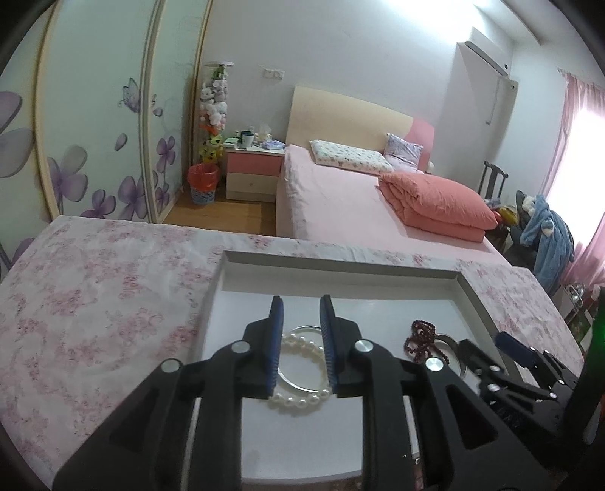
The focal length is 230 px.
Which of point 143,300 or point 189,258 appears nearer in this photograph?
point 143,300

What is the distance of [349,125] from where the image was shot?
1.880m

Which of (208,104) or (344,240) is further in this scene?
(208,104)

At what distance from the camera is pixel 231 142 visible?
1674 millimetres

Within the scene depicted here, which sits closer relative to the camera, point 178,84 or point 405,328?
point 405,328

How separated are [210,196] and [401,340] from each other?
1.851 metres

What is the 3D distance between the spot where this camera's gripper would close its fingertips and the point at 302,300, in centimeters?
11.3

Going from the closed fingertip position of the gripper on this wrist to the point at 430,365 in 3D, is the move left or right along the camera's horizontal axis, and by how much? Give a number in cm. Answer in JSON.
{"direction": "right", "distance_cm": 4.6}

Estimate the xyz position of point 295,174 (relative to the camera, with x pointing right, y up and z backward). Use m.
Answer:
(-0.039, 0.457, -1.426)

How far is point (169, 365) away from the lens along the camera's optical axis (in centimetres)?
6.3

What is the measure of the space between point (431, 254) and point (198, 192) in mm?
1690

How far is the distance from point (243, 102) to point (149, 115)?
97.2 cm

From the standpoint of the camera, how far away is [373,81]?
5.508 feet

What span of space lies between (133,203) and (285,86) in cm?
154.0

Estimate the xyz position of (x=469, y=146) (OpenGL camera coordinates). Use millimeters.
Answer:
(2033, 1215, -2080)

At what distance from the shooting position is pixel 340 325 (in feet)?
0.312

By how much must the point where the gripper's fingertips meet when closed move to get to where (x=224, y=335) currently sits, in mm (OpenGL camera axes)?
(-69, -46, -59)

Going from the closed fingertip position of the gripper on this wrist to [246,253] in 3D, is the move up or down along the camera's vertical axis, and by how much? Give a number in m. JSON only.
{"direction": "up", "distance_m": 0.027}

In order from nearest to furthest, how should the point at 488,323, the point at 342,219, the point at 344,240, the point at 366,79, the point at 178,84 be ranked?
the point at 488,323 < the point at 344,240 < the point at 342,219 < the point at 178,84 < the point at 366,79

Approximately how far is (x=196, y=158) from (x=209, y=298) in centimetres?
209.0

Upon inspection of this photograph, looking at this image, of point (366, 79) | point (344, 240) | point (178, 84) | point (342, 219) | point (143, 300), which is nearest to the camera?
point (143, 300)

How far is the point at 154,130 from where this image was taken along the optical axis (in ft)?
3.680

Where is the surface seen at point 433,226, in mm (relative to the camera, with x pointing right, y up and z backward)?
(727, 110, -1127)

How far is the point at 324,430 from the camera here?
13.6cm

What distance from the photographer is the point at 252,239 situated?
31.2 cm

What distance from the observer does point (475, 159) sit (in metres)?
2.180

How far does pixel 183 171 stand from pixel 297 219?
1426 millimetres
